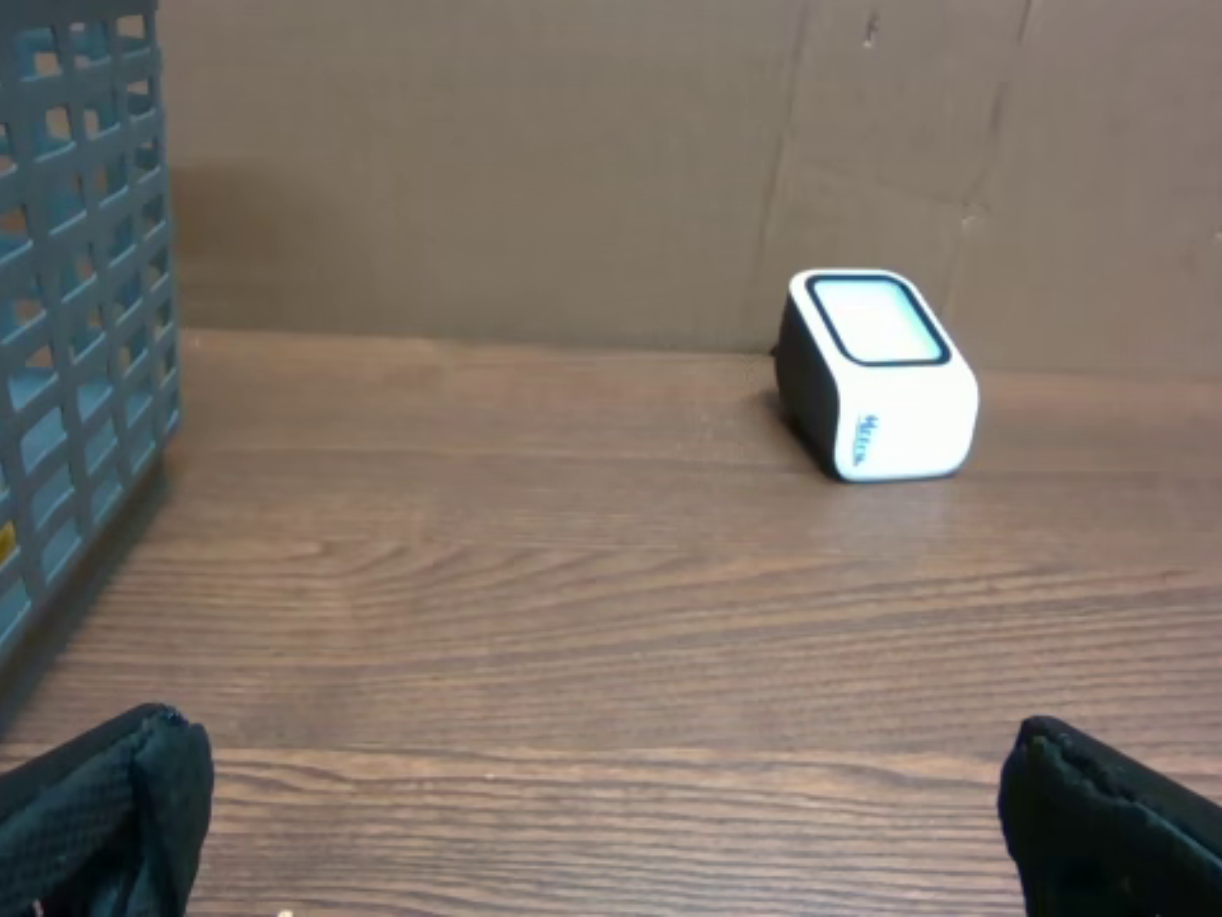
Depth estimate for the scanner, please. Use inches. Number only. 18.2
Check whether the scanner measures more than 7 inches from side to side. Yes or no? No
